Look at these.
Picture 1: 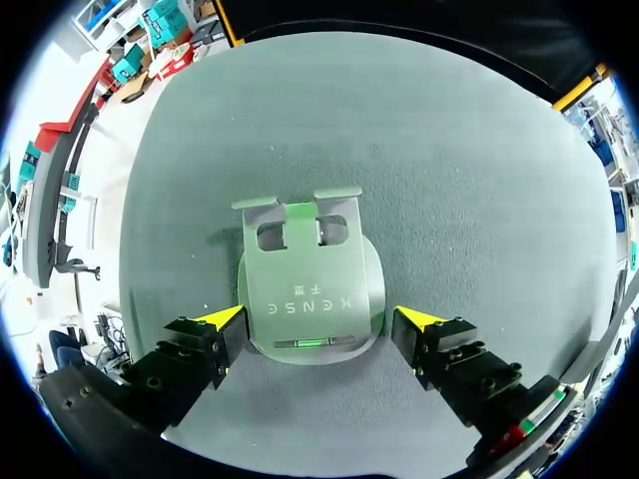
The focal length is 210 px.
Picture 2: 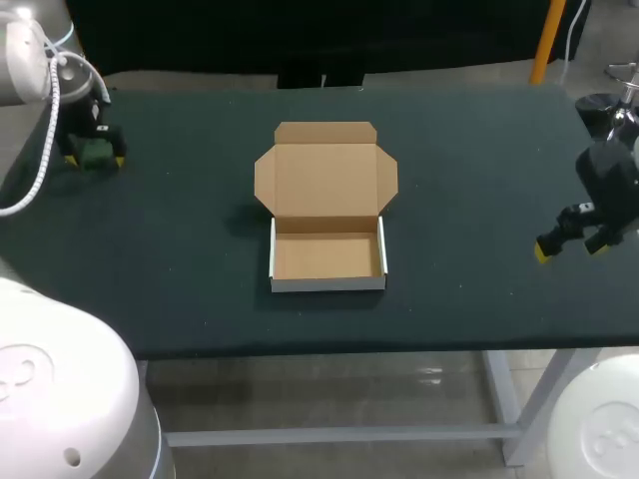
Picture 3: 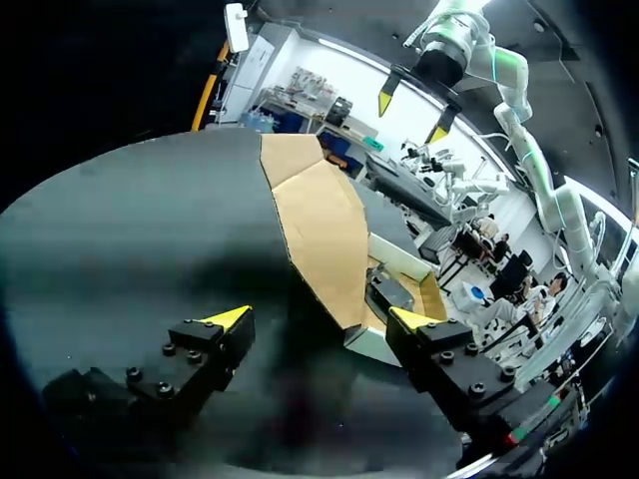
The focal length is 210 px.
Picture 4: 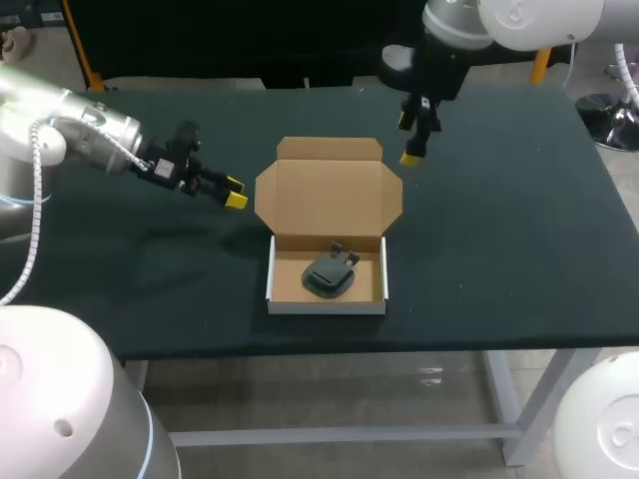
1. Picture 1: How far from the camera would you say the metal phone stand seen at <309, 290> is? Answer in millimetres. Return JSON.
{"estimate_mm": 96}
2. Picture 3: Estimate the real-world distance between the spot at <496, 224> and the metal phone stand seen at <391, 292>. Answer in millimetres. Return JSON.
{"estimate_mm": 5385}
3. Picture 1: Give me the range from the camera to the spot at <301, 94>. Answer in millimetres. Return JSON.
{"estimate_mm": 132}
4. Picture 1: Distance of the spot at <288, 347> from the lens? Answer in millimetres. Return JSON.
{"estimate_mm": 94}
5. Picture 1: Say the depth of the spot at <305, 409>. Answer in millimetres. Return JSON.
{"estimate_mm": 105}
